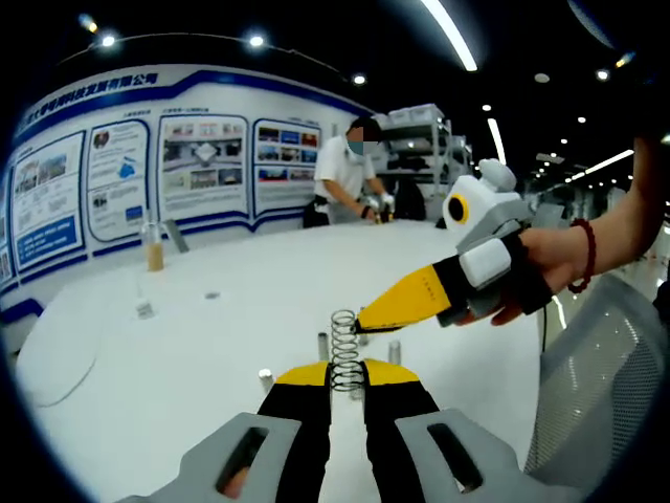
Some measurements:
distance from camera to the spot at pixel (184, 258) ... 2.5 feet.
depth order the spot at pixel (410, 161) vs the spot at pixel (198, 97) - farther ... The spot at pixel (410, 161).
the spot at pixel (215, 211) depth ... 6.3 feet.
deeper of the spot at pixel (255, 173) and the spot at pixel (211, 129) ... The spot at pixel (255, 173).
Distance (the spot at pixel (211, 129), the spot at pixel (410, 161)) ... 6.9 feet.
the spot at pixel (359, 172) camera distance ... 5.1 feet.
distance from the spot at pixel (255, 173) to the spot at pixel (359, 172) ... 4.0 feet.
